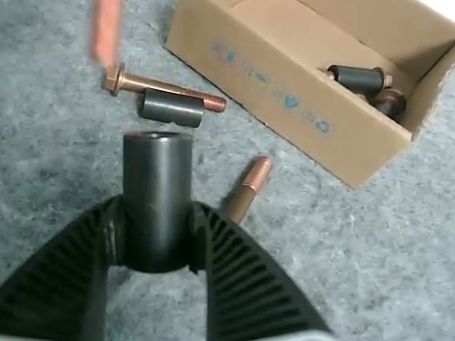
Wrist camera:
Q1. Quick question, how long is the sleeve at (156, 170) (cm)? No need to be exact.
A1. 4

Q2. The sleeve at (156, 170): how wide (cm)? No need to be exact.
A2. 2

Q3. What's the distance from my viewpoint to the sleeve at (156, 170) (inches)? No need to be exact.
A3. 4

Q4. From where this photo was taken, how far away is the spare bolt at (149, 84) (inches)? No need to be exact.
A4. 10

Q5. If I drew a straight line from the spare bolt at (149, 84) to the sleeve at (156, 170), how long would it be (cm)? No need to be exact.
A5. 15

